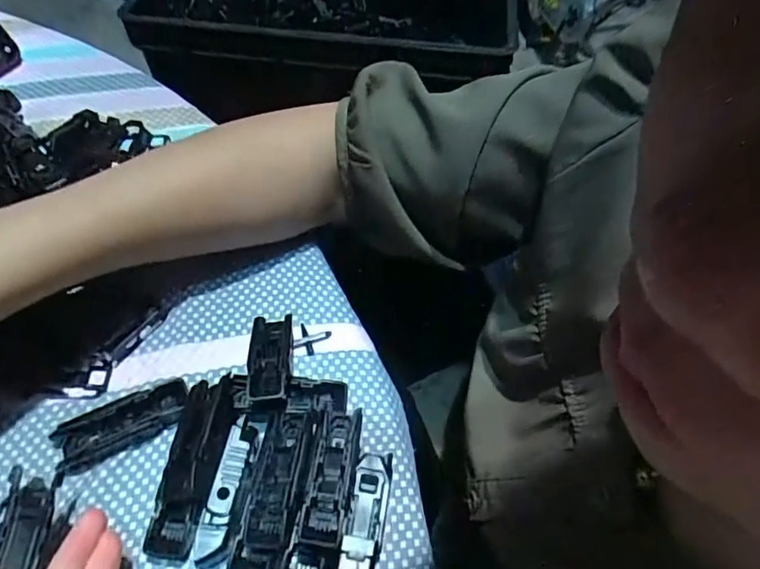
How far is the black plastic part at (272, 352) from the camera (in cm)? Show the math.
Edge pixels: (261, 316), (261, 401)
Physical size ≈ 4.7 cm
Apparent size = 401 - 316 = 85 px
Focal length ≈ 520 px
Depth = focal length × physical size / apparent size = 520 × 4.7 / 85 = 28.8 cm
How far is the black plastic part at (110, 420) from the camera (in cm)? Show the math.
Edge pixels: (56, 447), (187, 388)
Physical size ≈ 7.4 cm
Apparent size = √((187 - 56)² + (447 - 388)²) = 144 px
Depth = focal length × physical size / apparent size = 520 × 7.4 / 144 = 26.7 cm
